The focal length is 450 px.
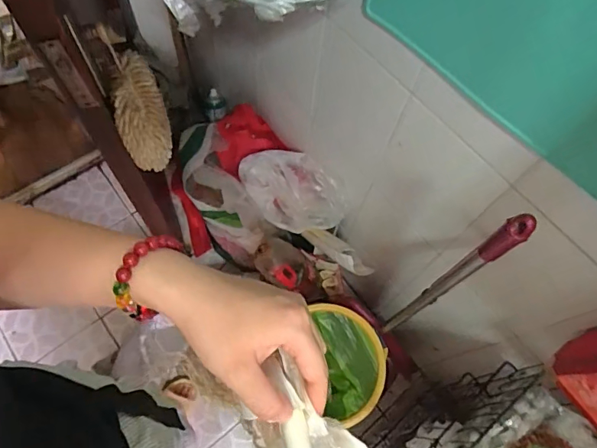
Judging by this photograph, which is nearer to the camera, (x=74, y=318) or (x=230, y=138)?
(x=230, y=138)

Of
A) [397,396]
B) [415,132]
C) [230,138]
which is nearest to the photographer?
[415,132]

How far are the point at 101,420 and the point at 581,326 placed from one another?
65.6cm

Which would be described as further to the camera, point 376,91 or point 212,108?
point 212,108

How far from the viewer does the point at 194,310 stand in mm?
284

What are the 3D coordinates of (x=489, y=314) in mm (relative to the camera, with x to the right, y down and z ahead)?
(372, 175, 900)

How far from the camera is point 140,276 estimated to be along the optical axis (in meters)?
0.292

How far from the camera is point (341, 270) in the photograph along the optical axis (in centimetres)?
129.9

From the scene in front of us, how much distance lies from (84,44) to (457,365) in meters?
1.093

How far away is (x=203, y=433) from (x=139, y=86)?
98.9 cm

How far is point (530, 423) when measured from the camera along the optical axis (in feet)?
2.241

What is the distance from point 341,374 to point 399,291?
0.257 metres

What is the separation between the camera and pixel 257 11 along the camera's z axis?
516 millimetres

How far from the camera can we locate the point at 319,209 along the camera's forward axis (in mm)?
1126

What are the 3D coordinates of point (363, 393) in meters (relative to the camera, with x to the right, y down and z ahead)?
(0.154, 0.399, 1.108)

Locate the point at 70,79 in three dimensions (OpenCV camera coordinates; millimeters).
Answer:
(-302, -192, 586)

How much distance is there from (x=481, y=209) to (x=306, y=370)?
51.9 cm

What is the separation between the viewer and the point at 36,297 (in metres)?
0.321

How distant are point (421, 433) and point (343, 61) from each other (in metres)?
0.730

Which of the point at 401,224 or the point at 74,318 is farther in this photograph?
the point at 74,318

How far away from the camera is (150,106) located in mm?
689

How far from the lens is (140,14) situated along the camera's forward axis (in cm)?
124.5

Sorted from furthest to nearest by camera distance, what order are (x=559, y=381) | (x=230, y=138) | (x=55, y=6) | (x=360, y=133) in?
(x=230, y=138), (x=360, y=133), (x=559, y=381), (x=55, y=6)
